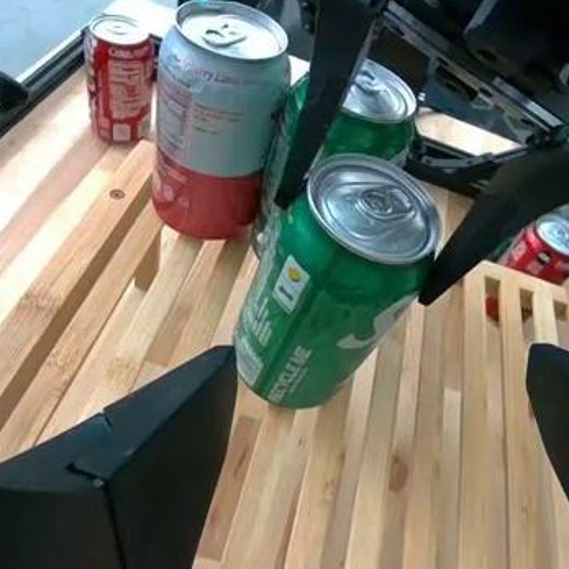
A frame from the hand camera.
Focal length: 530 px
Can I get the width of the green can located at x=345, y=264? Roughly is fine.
Edge to edge, the green can located at x=345, y=264 spans 2 in.
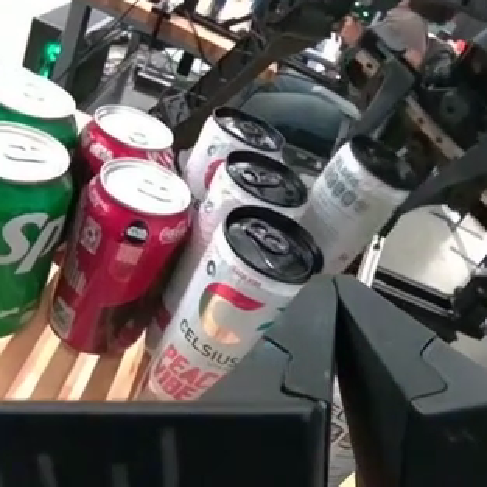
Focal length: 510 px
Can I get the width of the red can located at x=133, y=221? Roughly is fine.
Edge to edge, the red can located at x=133, y=221 spans 2 in.
